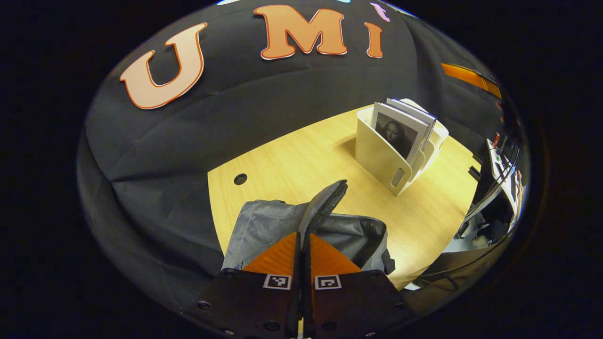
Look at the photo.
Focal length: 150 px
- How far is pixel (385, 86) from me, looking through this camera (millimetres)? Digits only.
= 651
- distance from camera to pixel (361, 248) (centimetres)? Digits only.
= 29.8
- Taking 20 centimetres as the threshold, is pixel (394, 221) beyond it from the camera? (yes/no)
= Yes
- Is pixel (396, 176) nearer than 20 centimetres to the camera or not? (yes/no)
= No
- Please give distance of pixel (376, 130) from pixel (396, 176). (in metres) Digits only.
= 0.167
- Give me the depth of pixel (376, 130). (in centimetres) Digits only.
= 39.5
